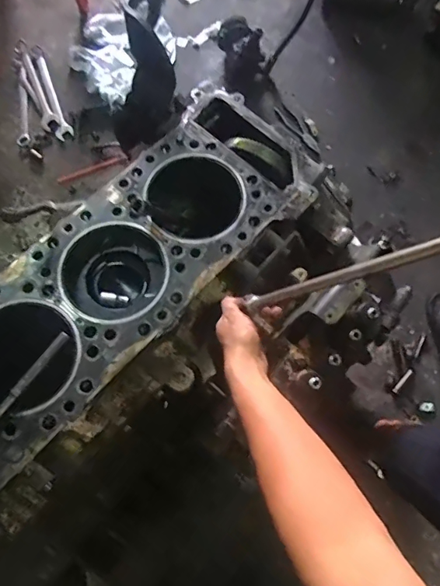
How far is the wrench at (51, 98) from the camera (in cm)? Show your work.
Edges: (32, 48), (66, 135)
Physical size across the line of sight ~ 31.5 cm
Size in the image = sqrt((66 - 32)**2 + (135 - 48)**2) = 93 px
Focal length ~ 450 px
Depth = focal length * physical size / size in the image = 450 * 31.5 / 93 = 152.4 cm
